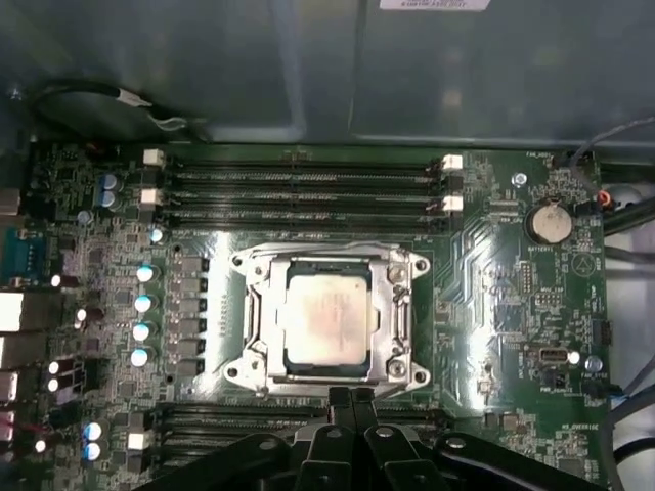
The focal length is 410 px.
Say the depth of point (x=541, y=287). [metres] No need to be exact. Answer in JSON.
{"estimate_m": 0.21}

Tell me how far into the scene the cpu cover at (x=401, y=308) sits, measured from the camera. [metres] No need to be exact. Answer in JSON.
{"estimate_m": 0.20}

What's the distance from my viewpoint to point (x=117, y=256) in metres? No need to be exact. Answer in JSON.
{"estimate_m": 0.21}

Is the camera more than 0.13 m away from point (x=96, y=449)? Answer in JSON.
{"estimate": true}

